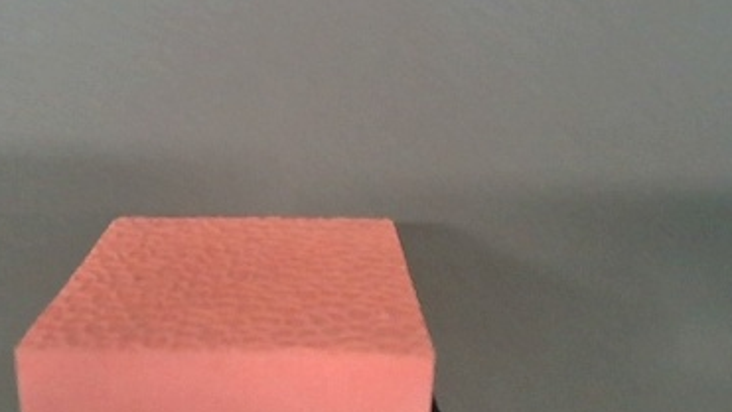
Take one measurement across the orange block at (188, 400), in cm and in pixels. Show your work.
True size ≈ 6.2 cm
Opposite edges: (20, 400), (429, 400)
Apparent size = 429 − 20 = 409 px
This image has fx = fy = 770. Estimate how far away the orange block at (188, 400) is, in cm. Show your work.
Depth = focal length × true size / apparent size = 770 × 6.2 / 409 = 11.7 cm
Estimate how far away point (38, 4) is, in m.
0.179
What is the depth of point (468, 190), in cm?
18.2
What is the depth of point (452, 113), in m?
0.180
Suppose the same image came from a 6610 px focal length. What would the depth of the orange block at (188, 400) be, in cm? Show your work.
Depth = focal length × true size / apparent size = 6610 × 6.2 / 409 = 100.2 cm
